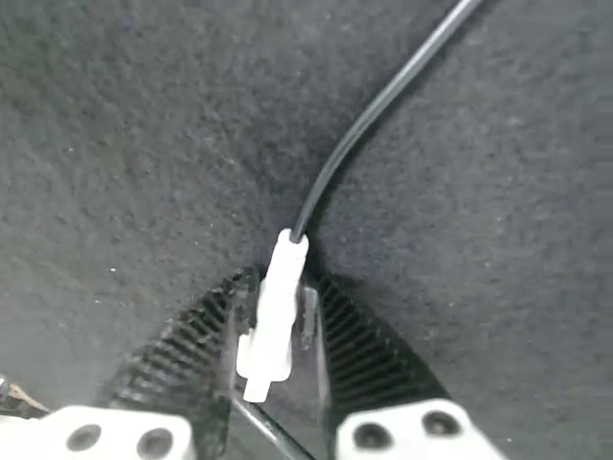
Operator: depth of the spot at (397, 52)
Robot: about 3.0 inches
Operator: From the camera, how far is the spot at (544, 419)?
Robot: about 5.0 inches
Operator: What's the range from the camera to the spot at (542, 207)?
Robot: about 3.4 inches
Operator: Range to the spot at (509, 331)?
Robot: about 4.3 inches
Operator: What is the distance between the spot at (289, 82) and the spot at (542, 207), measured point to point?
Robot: about 2.2 inches
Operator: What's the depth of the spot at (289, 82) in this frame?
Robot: about 3.3 inches
